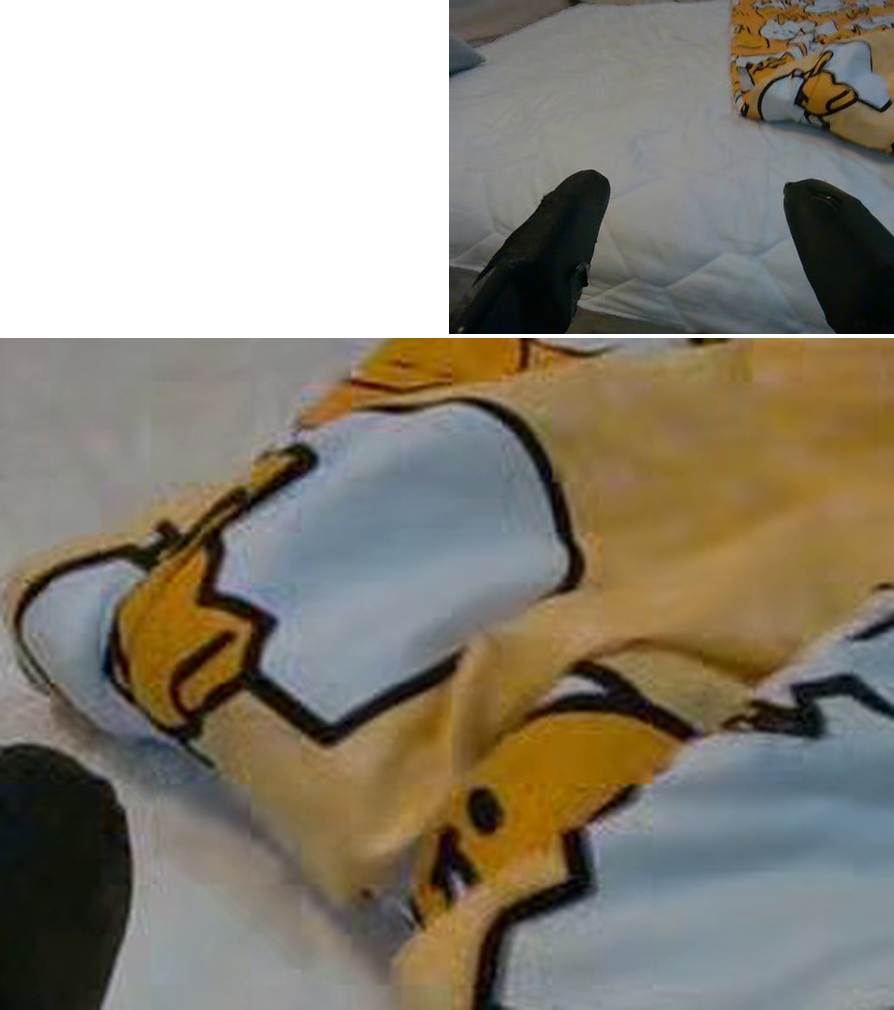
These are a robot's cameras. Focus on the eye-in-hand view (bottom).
What distance is the point at (x=691, y=672) from the camera at? -> 30.1 centimetres.
I'd like the distance from the camera to the point at (x=758, y=813). -> 26.3 centimetres.
what is distance of the point at (x=832, y=926) to the camera -> 24.9 centimetres.
How far does the camera sit from the point at (x=114, y=943)? -> 10.0 centimetres.
the point at (x=26, y=606) vs the point at (x=352, y=851), which is further away -> The point at (x=26, y=606).
